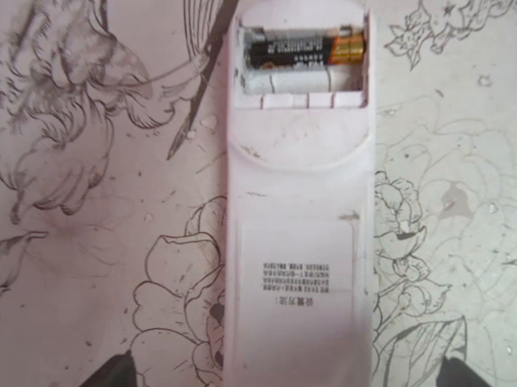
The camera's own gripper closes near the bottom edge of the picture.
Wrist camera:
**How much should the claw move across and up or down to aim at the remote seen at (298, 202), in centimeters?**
0.7 cm to the right, 2.5 cm up.

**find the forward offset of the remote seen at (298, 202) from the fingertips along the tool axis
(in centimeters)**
4.9 cm.

